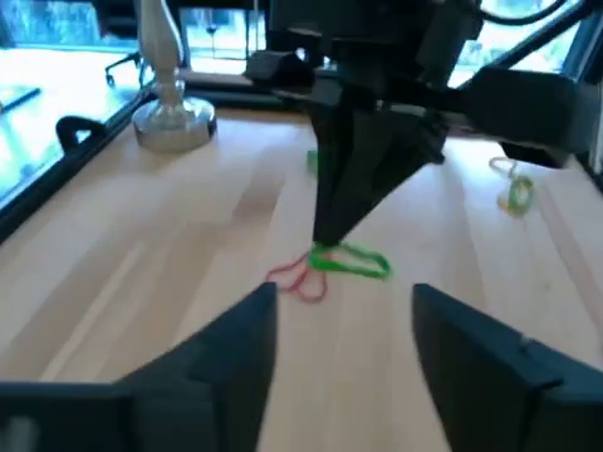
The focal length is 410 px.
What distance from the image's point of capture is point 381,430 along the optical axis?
11.90 inches

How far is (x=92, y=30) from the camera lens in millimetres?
3395

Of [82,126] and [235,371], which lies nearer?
[235,371]

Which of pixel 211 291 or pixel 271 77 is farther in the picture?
pixel 211 291

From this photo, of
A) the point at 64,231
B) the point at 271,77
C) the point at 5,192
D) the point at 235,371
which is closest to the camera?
the point at 235,371

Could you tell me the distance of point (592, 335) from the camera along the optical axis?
372 millimetres

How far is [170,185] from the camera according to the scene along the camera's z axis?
1.786ft

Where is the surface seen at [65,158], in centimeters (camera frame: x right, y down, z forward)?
(-33.4, -9.5, 56.7)

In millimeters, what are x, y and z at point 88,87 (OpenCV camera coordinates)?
(-1669, -1087, 3146)

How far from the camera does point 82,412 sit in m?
0.035

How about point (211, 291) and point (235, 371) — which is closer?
point (235, 371)

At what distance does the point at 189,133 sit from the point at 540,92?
533 millimetres

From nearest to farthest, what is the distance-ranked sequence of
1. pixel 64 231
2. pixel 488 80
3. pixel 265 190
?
pixel 488 80 < pixel 64 231 < pixel 265 190

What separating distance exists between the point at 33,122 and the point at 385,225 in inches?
117.07

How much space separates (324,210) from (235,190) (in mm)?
329

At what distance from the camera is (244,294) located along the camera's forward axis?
15.82 inches

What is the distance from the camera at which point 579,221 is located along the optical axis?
50.2cm

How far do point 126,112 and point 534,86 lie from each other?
667 millimetres

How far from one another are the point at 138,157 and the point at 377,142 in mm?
486

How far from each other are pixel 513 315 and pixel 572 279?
0.095m

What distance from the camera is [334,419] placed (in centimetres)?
30.7

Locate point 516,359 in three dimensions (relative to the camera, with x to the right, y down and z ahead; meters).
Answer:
(0.034, 0.021, 0.065)

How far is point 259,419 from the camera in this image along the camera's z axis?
0.281 feet
